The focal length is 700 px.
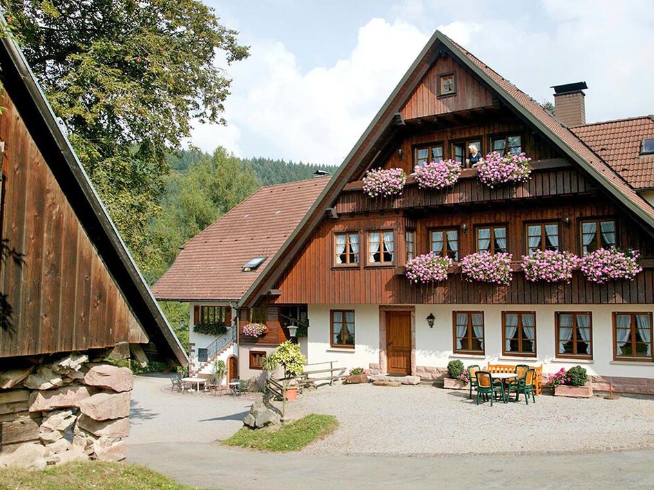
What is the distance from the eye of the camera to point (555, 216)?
62.9ft

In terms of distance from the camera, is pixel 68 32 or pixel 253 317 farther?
pixel 253 317

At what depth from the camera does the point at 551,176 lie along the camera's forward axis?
18.7 metres

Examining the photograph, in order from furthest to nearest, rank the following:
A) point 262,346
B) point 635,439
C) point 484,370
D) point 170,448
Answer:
point 262,346, point 484,370, point 170,448, point 635,439

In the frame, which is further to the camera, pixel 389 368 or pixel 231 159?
pixel 231 159

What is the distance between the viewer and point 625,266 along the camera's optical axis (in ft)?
56.7

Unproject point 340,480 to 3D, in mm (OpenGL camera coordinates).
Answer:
(220, -3751, -11063)

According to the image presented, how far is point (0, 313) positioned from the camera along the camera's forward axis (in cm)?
753

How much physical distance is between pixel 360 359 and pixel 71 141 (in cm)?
1163

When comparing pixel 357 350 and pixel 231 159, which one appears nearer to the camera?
pixel 357 350

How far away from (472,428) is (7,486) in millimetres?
10370

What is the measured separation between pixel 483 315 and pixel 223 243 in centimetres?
1419

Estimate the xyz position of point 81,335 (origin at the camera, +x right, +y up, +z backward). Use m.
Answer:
(-2.95, -1.08, -8.37)

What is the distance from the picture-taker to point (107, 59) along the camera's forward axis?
17351mm

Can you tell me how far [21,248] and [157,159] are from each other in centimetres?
1149

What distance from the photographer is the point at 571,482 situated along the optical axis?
9.88 m

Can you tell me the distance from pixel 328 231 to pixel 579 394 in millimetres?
9163

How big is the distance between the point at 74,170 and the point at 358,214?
14739 millimetres

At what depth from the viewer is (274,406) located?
1771cm

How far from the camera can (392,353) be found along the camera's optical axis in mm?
22665

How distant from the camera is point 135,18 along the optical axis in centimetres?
1819

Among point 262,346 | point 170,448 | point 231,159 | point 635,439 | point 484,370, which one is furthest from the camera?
point 231,159

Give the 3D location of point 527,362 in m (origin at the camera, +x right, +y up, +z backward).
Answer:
(5.68, -3.34, -19.68)
